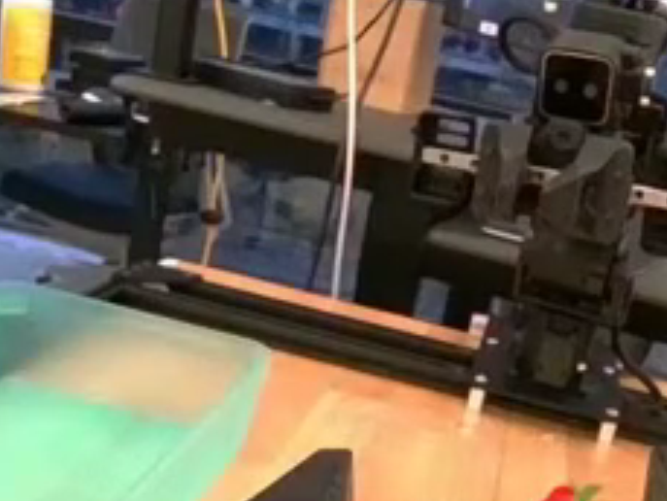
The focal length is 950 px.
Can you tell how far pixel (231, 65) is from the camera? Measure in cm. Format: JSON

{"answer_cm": 126.4}

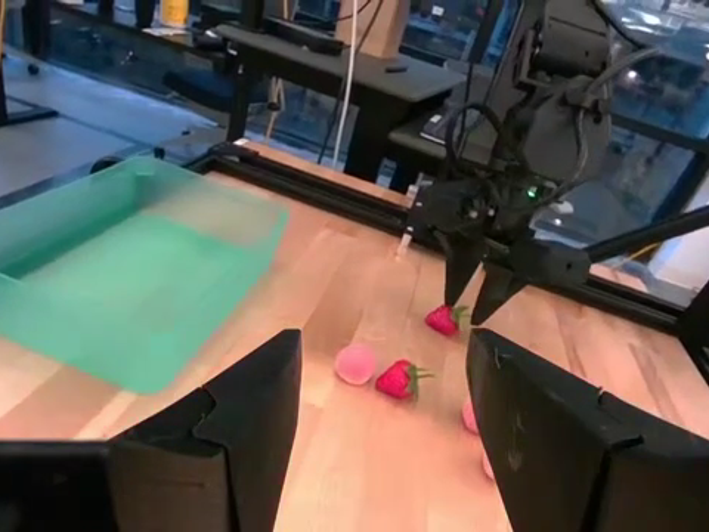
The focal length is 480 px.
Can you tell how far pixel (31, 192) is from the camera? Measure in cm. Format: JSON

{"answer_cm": 213.1}

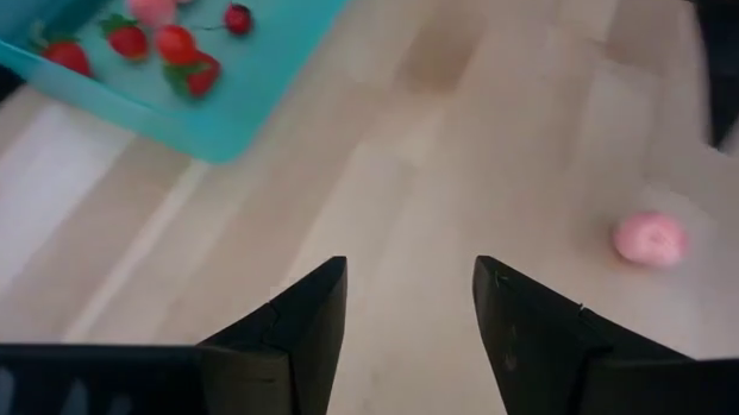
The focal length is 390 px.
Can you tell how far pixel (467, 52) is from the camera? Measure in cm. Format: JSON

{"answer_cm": 30.6}

